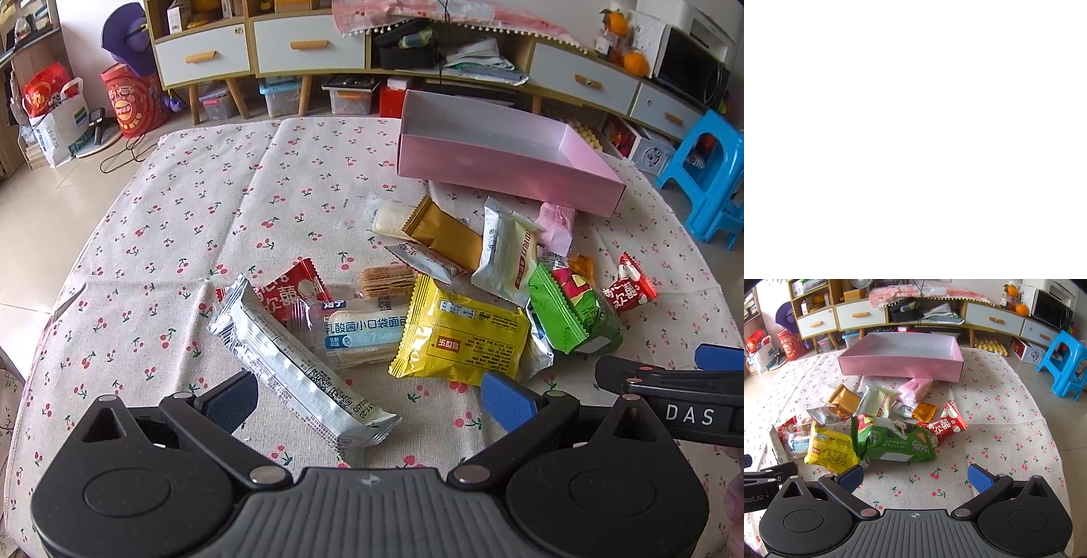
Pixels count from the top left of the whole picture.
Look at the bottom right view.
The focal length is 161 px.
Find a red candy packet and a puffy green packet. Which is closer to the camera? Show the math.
Red candy packet: at (945, 425), depth ≈ 22.2 cm
Puffy green packet: at (891, 440), depth ≈ 17.4 cm
Comparison: 17.4 < 22.2
Closer: puffy green packet
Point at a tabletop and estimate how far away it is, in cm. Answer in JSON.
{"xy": [1001, 429], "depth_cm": 25.7}
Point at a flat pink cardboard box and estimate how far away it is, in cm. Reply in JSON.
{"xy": [902, 365], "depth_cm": 28.3}
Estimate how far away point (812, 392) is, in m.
0.32
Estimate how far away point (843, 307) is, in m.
0.81
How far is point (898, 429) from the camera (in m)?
0.19
